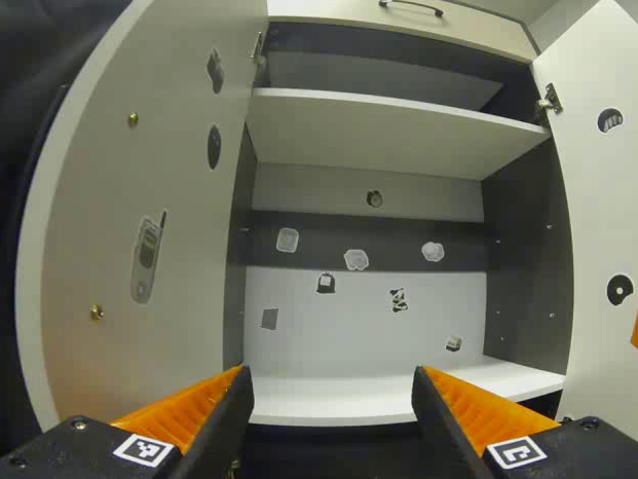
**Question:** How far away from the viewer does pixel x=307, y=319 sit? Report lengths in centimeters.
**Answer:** 60.7 cm

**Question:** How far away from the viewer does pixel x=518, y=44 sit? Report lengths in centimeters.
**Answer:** 41.0 cm

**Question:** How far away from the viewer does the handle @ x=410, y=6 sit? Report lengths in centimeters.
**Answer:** 42.7 cm

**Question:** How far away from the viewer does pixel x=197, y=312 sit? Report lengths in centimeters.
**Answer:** 24.2 cm

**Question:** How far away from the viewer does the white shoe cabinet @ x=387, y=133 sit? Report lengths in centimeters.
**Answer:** 49.0 cm

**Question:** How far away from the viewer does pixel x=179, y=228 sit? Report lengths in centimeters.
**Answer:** 20.3 cm

